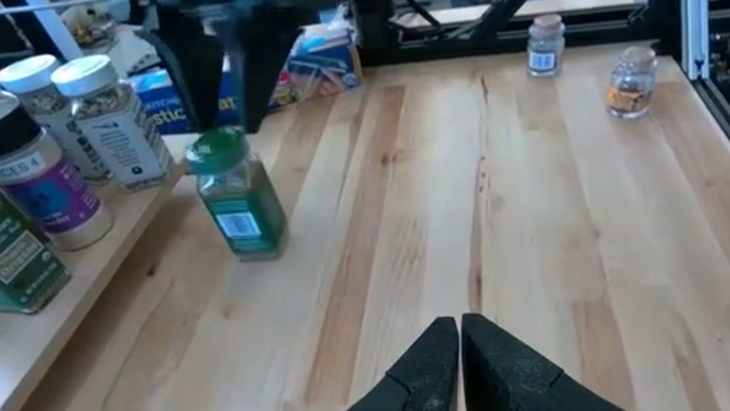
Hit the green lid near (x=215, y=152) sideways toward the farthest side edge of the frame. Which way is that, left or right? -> Right
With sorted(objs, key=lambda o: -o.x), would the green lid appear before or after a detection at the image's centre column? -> After
